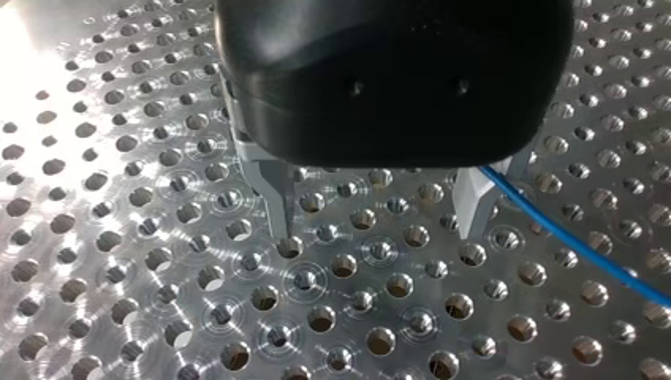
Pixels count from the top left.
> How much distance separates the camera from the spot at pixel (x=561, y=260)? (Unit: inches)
6.7 in from the camera.
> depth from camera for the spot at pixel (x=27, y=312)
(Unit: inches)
Roughly 6.2 in from the viewpoint.
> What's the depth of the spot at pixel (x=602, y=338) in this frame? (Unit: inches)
That's 6.0 in.
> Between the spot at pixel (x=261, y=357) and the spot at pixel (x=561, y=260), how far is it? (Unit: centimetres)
Looks like 10.7 cm.
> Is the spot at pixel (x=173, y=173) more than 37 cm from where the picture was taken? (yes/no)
No.
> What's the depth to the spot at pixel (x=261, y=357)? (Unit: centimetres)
Close to 15.0 cm.
